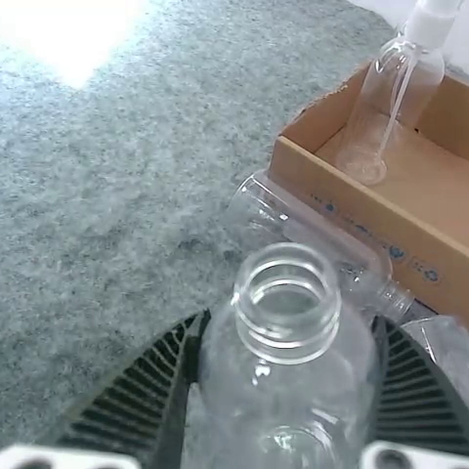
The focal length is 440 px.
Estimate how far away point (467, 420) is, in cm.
8.4
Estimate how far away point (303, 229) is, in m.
0.277
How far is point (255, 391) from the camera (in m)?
0.108
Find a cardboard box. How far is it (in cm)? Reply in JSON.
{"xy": [463, 212], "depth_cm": 32.7}
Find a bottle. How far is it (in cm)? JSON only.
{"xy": [405, 75], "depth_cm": 26.2}
